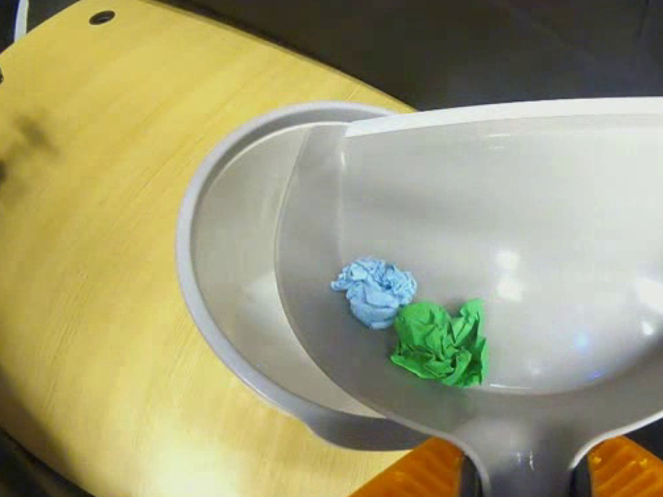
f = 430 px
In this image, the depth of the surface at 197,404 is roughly thirty-nine centimetres.
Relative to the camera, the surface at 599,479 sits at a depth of eight centimetres.
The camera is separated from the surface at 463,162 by seventeen centimetres.
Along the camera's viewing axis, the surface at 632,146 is thirteen centimetres out.
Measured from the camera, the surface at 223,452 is thirty-six centimetres away.
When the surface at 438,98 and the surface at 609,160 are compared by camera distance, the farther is the surface at 438,98.
